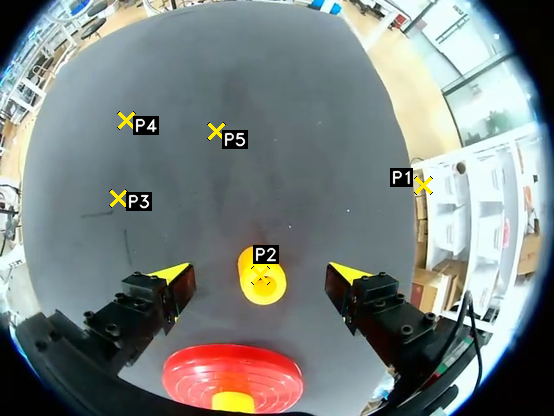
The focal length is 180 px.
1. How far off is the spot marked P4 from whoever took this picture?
13.8 cm from the camera.
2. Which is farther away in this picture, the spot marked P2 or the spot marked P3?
Farther: the spot marked P3
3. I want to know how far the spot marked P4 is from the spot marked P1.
It comes to 160.2 cm.
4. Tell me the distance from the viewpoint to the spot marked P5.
Looks like 15.0 cm.
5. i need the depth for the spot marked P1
Maybe 101.1 cm.
